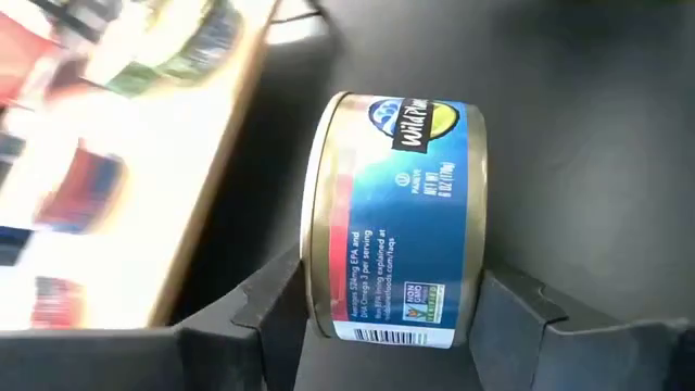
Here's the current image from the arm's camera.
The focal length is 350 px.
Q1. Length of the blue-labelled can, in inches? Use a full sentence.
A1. Tip to tip, the blue-labelled can measures about 2.6 inches.

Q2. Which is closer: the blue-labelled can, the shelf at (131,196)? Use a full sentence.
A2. Measured from the camera, the closer of the blue-labelled can and the shelf is the blue-labelled can.

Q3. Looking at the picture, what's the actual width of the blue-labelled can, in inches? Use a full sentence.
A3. The width of the blue-labelled can is 1.7 inches.

